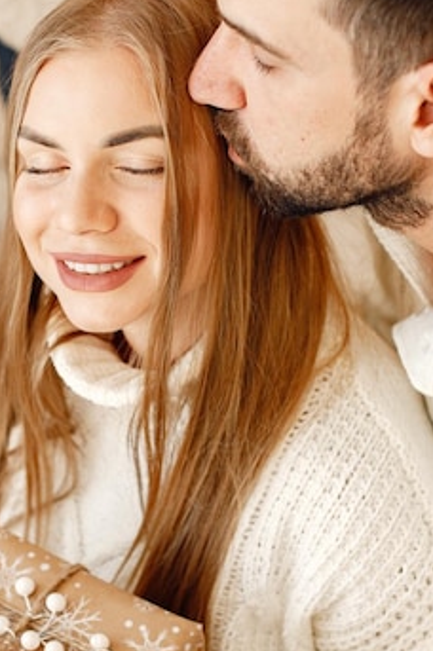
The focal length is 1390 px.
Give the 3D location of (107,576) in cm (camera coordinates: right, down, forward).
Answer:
(-10, 24, 130)

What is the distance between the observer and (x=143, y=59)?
1084mm

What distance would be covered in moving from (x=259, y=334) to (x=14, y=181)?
245mm

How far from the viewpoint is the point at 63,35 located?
1.10 m

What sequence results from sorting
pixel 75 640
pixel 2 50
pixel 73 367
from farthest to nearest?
pixel 2 50, pixel 73 367, pixel 75 640

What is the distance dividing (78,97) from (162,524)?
0.37m

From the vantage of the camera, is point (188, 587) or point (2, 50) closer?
point (188, 587)

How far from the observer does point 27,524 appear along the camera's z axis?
4.25 ft

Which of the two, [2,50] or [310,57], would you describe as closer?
[310,57]

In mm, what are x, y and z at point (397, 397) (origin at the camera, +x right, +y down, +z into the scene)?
(156, 62, 1196)

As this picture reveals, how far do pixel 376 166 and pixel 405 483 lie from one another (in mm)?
260

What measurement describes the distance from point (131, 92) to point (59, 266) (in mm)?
164

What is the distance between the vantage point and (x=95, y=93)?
3.53 feet

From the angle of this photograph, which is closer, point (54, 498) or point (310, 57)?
point (310, 57)

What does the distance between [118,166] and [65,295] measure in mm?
127

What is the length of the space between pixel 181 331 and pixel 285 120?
22cm

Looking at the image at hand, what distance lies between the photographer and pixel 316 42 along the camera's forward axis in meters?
1.05

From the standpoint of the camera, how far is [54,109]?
109cm

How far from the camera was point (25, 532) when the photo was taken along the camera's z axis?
130cm

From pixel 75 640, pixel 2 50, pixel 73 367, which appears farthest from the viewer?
pixel 2 50

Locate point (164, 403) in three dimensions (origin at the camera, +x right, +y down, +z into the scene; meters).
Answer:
(-0.05, 0.07, 1.20)

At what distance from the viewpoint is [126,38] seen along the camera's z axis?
3.57ft

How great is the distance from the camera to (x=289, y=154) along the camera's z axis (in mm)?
1082
